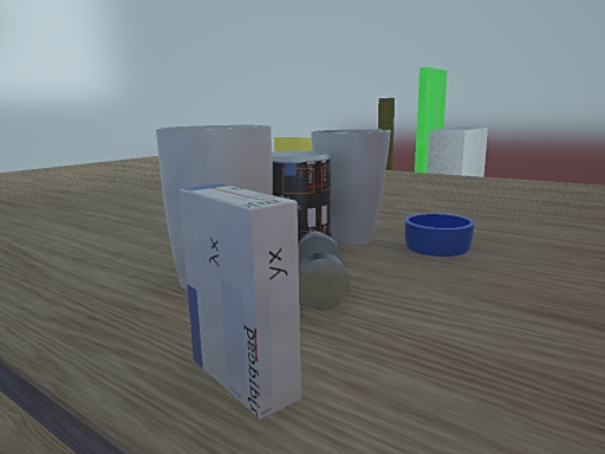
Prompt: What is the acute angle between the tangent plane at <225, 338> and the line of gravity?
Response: 0 deg

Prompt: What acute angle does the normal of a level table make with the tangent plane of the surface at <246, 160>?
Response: 1 deg

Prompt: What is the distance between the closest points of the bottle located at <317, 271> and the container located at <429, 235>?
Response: 100 mm

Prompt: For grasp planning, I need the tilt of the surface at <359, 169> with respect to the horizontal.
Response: 83 deg

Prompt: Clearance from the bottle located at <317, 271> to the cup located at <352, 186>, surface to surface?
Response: 69 mm

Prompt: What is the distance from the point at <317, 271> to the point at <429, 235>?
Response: 179 mm

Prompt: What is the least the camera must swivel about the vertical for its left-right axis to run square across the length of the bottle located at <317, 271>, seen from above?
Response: 1 deg

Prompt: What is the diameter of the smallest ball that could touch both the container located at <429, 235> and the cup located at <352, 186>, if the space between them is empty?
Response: 33 mm

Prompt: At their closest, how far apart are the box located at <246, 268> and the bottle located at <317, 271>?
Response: 69 mm

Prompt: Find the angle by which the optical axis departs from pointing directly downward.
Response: 76 deg

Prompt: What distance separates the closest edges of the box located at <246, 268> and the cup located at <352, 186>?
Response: 234 mm

